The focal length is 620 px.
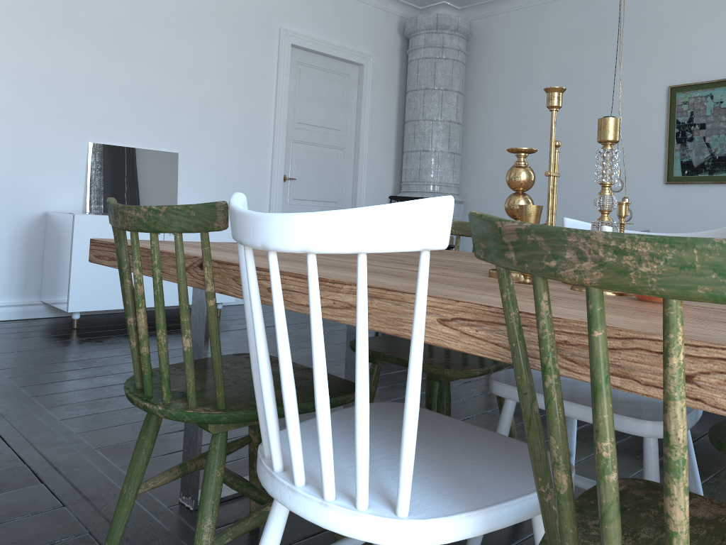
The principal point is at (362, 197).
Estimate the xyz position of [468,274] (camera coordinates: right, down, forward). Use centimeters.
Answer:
(21, 15, 122)

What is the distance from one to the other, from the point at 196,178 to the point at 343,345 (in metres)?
2.01

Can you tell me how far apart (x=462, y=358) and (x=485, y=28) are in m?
5.45

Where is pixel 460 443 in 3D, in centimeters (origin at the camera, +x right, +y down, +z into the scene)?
(16, 41, 105)

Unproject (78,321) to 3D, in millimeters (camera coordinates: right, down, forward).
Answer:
(-1927, 837, 4226)

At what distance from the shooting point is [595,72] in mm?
5671

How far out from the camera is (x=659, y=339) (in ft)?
1.94

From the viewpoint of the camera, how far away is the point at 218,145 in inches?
205

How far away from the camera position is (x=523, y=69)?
622 centimetres

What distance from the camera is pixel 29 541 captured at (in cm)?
149

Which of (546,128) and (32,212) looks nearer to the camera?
(32,212)

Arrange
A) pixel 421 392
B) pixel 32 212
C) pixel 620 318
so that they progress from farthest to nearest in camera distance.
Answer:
1. pixel 32 212
2. pixel 421 392
3. pixel 620 318

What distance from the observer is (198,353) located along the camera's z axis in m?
1.71

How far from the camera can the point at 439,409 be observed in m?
1.62

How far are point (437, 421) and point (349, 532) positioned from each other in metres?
0.40

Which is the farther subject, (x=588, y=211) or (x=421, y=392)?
(x=588, y=211)

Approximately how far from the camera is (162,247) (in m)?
1.45

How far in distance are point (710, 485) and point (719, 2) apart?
4.19 meters

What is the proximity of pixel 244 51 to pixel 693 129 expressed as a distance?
12.4 feet

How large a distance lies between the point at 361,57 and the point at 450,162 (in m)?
1.39

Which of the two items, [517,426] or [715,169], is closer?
[517,426]

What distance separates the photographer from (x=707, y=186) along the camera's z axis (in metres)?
4.94

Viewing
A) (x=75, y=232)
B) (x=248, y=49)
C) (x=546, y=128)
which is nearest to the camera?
(x=75, y=232)
